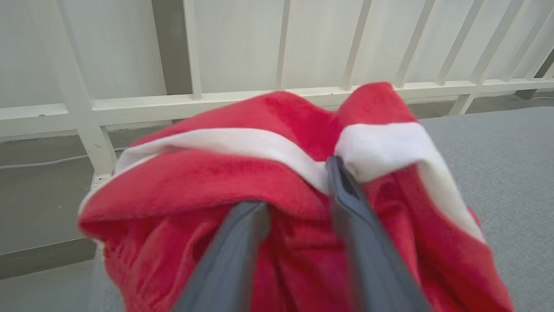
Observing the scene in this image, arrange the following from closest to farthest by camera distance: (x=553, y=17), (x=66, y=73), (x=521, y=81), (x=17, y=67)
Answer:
(x=66, y=73), (x=17, y=67), (x=553, y=17), (x=521, y=81)

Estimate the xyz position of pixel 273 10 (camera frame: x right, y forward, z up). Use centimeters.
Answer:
(-0.9, 68.1, 40.6)

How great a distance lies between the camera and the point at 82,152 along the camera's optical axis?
0.577 meters

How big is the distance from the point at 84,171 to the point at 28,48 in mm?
326

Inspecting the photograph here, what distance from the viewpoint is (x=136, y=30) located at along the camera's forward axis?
2.042 feet

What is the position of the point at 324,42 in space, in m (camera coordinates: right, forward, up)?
(0.135, 0.691, 0.322)

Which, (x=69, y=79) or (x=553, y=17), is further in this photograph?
(x=553, y=17)

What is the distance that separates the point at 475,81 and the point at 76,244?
1245 millimetres

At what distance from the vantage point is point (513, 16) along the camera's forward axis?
2.356 ft

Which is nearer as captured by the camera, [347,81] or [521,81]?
[347,81]

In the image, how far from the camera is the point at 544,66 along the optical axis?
3.418 feet

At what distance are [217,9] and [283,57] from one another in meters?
0.255

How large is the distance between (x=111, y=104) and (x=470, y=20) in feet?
3.140

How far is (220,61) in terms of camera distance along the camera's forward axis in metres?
0.712

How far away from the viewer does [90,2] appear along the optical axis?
562mm

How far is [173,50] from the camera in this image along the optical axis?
2.078 feet

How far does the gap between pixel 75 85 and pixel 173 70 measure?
0.254 m

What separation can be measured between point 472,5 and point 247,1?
25.48 inches

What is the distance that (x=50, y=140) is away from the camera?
23.22 inches

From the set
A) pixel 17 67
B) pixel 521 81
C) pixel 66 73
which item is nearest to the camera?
pixel 66 73

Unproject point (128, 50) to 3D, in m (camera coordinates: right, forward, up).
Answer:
(-0.377, 0.641, 0.267)

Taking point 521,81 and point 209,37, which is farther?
point 521,81

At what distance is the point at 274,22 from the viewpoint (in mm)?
701
